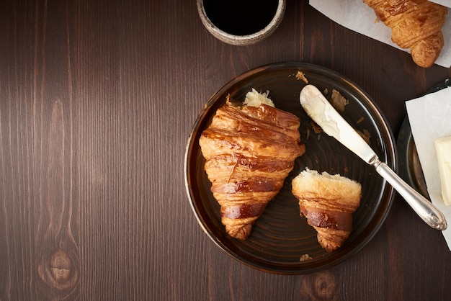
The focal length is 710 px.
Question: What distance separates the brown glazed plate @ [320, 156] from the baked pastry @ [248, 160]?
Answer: 81mm

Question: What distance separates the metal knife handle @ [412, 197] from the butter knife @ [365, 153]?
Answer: 58mm

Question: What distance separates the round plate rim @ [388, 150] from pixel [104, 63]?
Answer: 286mm

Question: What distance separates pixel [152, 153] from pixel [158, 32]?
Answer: 118mm

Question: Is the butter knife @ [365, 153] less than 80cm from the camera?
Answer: Yes

